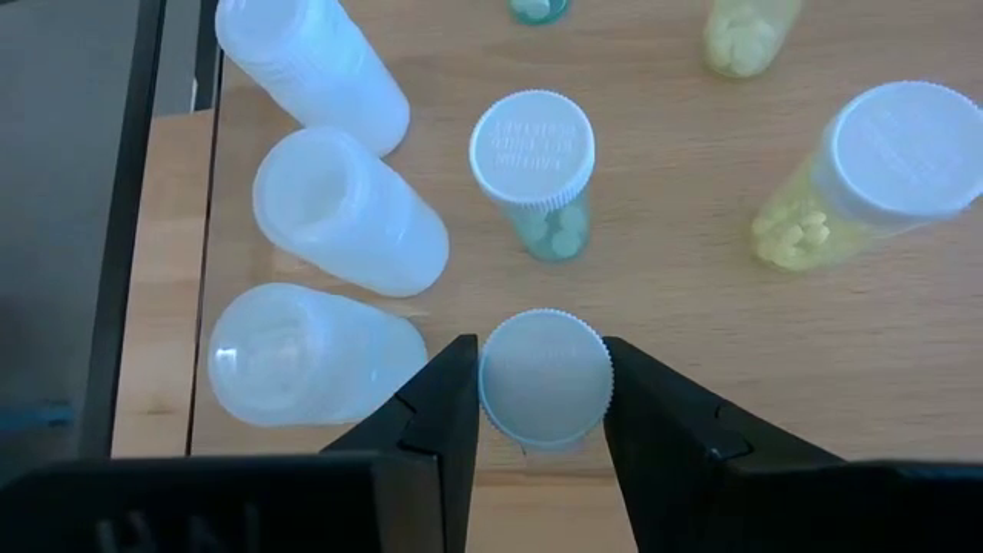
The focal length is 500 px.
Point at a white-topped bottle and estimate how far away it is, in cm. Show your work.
Pixel: (544, 381)
Edge pixels: (546, 309), (546, 450)
Size in the image = 450 - 309 = 141 px
Actual size ≈ 2.7 cm
Distance = focal length * actual size / size in the image = 500 * 2.7 / 141 = 9.6 cm
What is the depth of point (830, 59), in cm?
15.6
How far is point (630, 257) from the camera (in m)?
0.16
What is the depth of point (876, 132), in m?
0.09
